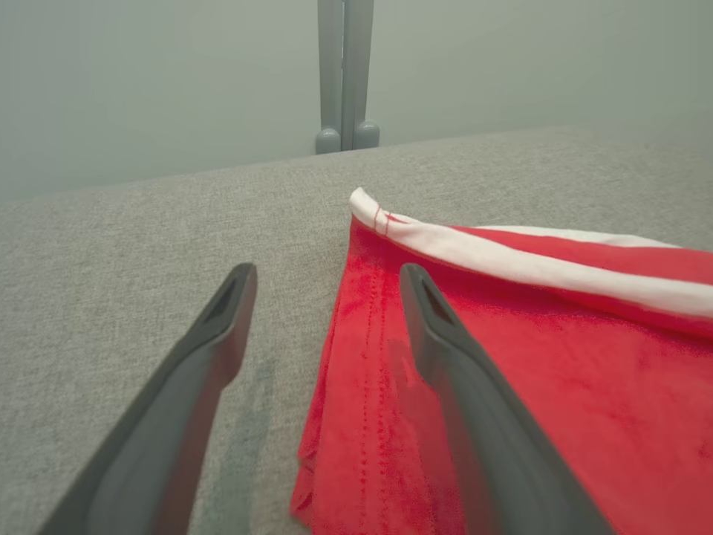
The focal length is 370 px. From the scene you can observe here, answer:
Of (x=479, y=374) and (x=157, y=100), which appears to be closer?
(x=479, y=374)

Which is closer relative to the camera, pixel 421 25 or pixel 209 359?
pixel 209 359

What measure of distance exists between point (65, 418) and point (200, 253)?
0.088 m

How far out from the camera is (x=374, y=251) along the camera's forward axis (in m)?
0.168

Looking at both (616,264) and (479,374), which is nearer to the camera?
(479,374)

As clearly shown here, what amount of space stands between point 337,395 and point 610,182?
8.85 inches

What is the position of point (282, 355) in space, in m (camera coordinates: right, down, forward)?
(-0.028, 0.034, 0.139)

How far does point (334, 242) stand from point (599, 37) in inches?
25.41

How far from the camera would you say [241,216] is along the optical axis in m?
0.201

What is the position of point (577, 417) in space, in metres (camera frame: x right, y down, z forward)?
(0.068, 0.046, 0.119)

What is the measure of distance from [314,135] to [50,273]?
443 millimetres

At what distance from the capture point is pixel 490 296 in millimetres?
152

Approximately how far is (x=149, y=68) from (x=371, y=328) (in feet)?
1.507

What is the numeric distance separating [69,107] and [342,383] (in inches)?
20.27

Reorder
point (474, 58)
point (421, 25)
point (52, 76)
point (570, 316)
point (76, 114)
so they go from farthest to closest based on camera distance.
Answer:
point (474, 58), point (421, 25), point (76, 114), point (52, 76), point (570, 316)

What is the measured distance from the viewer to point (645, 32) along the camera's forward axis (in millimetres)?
586

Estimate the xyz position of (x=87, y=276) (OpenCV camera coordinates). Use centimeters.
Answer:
(-13.0, 0.4, 16.2)

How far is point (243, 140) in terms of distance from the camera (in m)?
0.513

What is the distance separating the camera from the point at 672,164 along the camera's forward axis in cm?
26.3

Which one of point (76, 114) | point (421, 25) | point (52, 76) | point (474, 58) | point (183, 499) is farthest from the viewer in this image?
point (474, 58)

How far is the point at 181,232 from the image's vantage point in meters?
0.190

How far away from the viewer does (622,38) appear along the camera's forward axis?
0.582 m

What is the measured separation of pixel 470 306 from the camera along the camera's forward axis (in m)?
0.149
